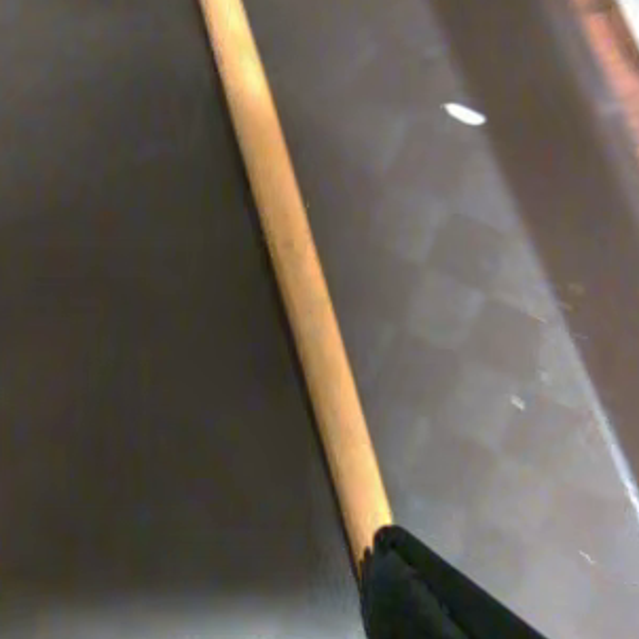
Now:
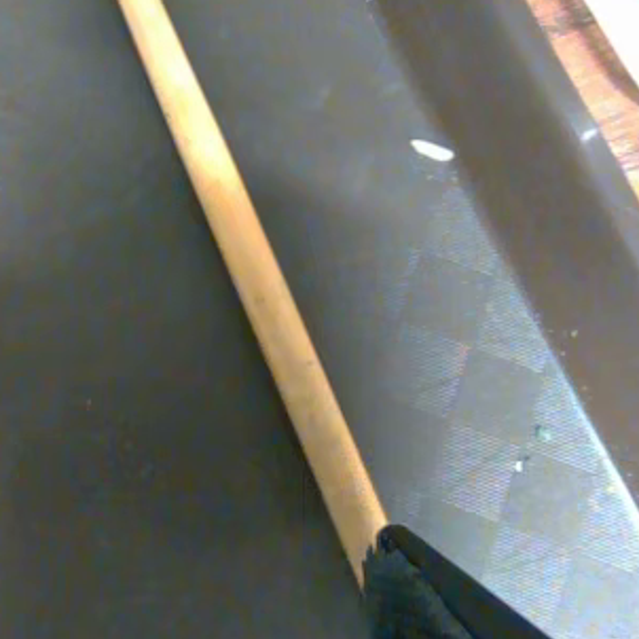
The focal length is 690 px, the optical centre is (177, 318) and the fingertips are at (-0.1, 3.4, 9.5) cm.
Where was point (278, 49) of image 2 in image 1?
[328, 8]
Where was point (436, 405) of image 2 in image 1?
[451, 344]
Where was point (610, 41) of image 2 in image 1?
[630, 25]
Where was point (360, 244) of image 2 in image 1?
[389, 196]
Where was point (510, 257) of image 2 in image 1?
[527, 216]
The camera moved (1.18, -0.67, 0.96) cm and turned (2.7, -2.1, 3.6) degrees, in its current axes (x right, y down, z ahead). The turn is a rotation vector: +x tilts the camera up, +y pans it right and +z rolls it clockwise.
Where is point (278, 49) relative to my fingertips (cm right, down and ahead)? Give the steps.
Same point in image 1: (328, 8)
Lens distortion: small
Corrected for the turn = (328, 8) rotated by (-2.7, 2.1, -3.6) degrees = (333, 34)
Parallax in x = 333 - 278 = 55 px
Pixels from centre = 333 - 177 = 156 px
Depth = (focal length · move right - pixels from centre · move ahead) / parallax = (690 · 1.18 - 156 · 0.96) / 55 = (814.2 - 149.76) / 55 = 664.44 / 55 = 12.1 cm
Right of the camera = (x - centre x) · depth / focal length = (278 - 177) · 12.1 / 690 = 1.8 cm
Down from the camera = (y - centre y) · depth / focal length = (49 - 318) · 12.1 / 690 = -4.7 cm
Offset = (right, down, depth) - fingertips = (1.8, -4.7, 12.1) - (-0.1, 3.4, 9.5) = (1.9, -8.1, 2.6) cm
Between the fingers? no
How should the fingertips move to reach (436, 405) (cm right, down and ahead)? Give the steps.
Same point in image 1: (451, 344)
Lens distortion: small
Corrected for the turn = (451, 344) rotated by (-2.7, 2.1, -3.6) degrees = (484, 359)
Parallax in x = 484 - 436 = 48 px
Pixels from centre = 484 - 177 = 307 px
Depth = (focal length · move right - pixels from centre · move ahead) / parallax = (690 · 1.18 - 307 · 0.96) / 48 = (814.2 - 294.72) / 48 = 519.48 / 48 = 10.8 cm
Right of the camera = (x - centre x) · depth / focal length = (436 - 177) · 10.8 / 690 = 4.1 cm
Down from the camera = (y - centre y) · depth / focal length = (405 - 318) · 10.8 / 690 = 1.4 cm
Offset = (right, down, depth) - fingertips = (4.1, 1.4, 10.8) - (-0.1, 3.4, 9.5) = (4.2, -2.0, 1.3) cm
Between the fingers? no
